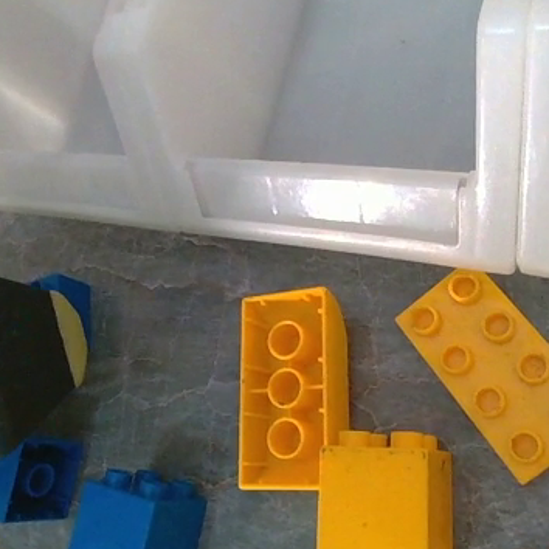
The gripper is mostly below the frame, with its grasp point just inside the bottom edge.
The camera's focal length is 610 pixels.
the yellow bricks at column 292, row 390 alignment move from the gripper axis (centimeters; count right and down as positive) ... [-0.2, 4.0]
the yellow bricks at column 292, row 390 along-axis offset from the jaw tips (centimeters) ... 10.1
